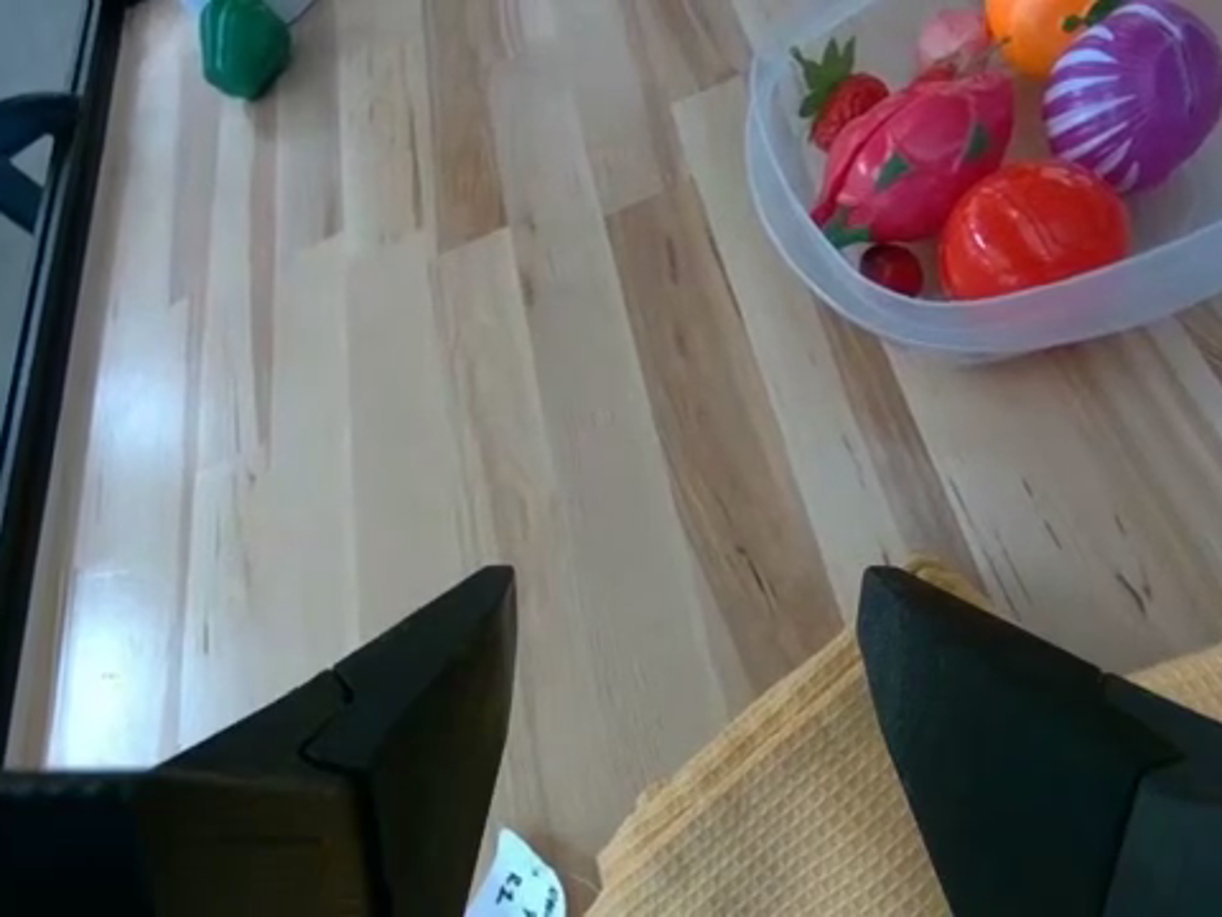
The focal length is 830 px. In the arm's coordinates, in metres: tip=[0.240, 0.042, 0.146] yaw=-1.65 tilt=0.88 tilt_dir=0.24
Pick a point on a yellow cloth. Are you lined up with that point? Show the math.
Yellow cloth: pixel (772, 831)
Where the gripper would land, going straight down: (839, 743)
Gap right in the picture ≈ -0.021 m
Gap up in the picture ≈ -0.020 m
Picture right, in the arm's axes = (cos(yaw), sin(yaw)) = (cos(-1.65), sin(-1.65)) = (-0.079, -0.997)
Picture up, in the arm's axes = (-sin(yaw), cos(yaw)) = (0.997, -0.079)
Move = gap right × picture right + gap up × picture up = -0.021 × (-0.079, -0.997) + (-0.020) × (0.997, -0.079) = (-0.018, 0.023) m
Target = tip + move = (0.240, 0.042) + (-0.018, 0.023) = (0.222, 0.065) m
Length of the move = √((-0.018)² + 0.023²) = 0.029 m
Lined up (within 0.02 m)? 0.029 ≥ 0.02, so no
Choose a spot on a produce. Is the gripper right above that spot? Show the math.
Produce: pixel (1136, 92)
Where the gripper would land, going straight down: (839, 743)
Gap right in the picture ≈ 0.111 m
Gap up in the picture ≈ 0.181 m
Picture right, in the arm's axes = (cos(yaw), sin(yaw)) = (cos(-1.65), sin(-1.65)) = (-0.079, -0.997)
Picture up, in the arm's axes = (-sin(yaw), cos(yaw)) = (0.997, -0.079)
Move = gap right × picture right + gap up × picture up = 0.111 × (-0.079, -0.997) + 0.181 × (0.997, -0.079) = (0.172, -0.125) m
Target = tip + move = (0.240, 0.042) + (0.172, -0.125) = (0.412, -0.083) m
Length of the move = √(0.172² + (-0.125)²) = 0.213 m
Lined up (within 0.02 m)? 0.213 ≥ 0.02, so no
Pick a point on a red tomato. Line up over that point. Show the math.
Red tomato: pixel (1034, 230)
Where the gripper would land, going straight down: (839, 743)
Gap right in the picture ≈ 0.076 m
Gap up in the picture ≈ 0.149 m
Picture right, in the arm's axes = (cos(yaw), sin(yaw)) = (cos(-1.65), sin(-1.65)) = (-0.079, -0.997)
Picture up, in the arm's axes = (-sin(yaw), cos(yaw)) = (0.997, -0.079)
Move = gap right × picture right + gap up × picture up = 0.076 × (-0.079, -0.997) + 0.149 × (0.997, -0.079) = (0.143, -0.088) m
Target = tip + move = (0.240, 0.042) + (0.143, -0.088) = (0.383, -0.046) m
Length of the move = √(0.143² + (-0.088)²) = 0.168 m
Already lined up (within 0.02 m)? 0.168 ≥ 0.02, so no
